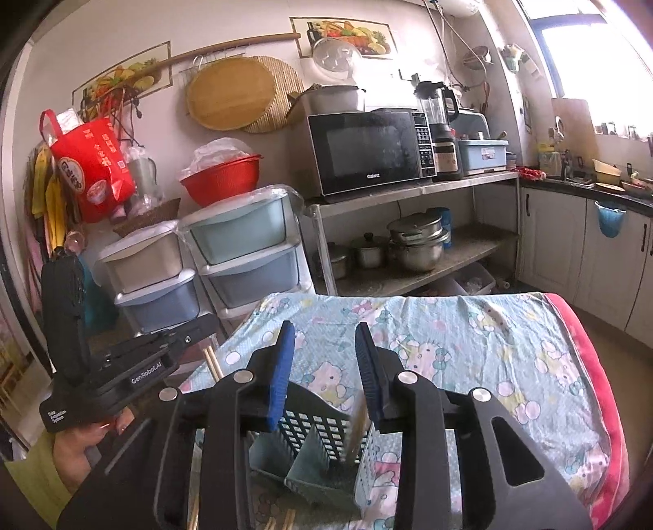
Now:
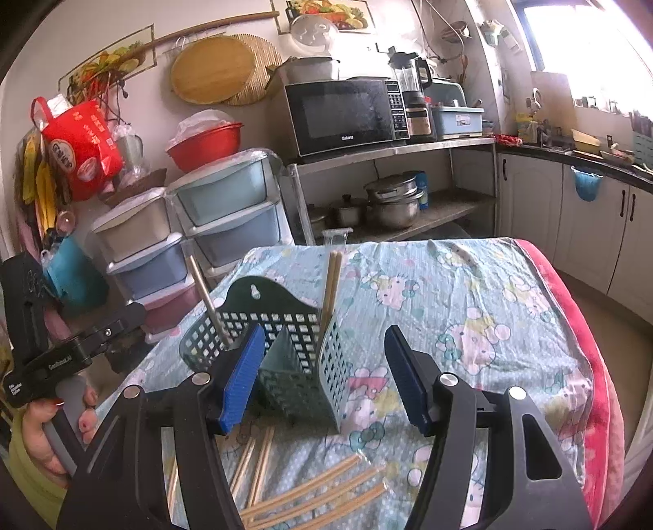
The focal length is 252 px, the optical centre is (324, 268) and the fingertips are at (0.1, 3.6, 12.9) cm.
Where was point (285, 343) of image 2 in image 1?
[313, 443]
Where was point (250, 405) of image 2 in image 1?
[270, 488]
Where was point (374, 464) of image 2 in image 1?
out of view
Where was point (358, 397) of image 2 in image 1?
[383, 484]
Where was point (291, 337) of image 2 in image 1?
[319, 434]
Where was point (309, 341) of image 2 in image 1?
[339, 438]
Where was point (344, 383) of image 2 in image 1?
[371, 469]
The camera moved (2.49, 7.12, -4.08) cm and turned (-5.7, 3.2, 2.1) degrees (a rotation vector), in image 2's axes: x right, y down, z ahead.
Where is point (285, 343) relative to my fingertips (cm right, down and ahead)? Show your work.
Same point in image 1: (313, 443)
Lens distortion: too large to triangulate
Estimated depth ≈ 26.0 cm
Right of the camera ≈ -4.2 cm
Down from the camera ≈ 8.1 cm
Offset = (right, down, depth) − fingertips = (-4.2, 8.1, 26.0) − (0.1, 3.6, 12.9) = (-4.3, 4.5, 13.1) cm
Between the fingers? no
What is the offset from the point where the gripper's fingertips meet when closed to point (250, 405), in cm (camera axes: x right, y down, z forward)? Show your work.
Same point in image 1: (270, 488)
Lens distortion: too large to triangulate
Estimated depth ≈ 26.6 cm
Right of the camera ≈ -9.1 cm
Down from the camera ≈ 16.9 cm
Offset = (right, down, depth) − fingertips = (-9.1, 16.9, 26.6) − (0.1, 3.6, 12.9) = (-9.2, 13.3, 13.7) cm
Between the fingers? no
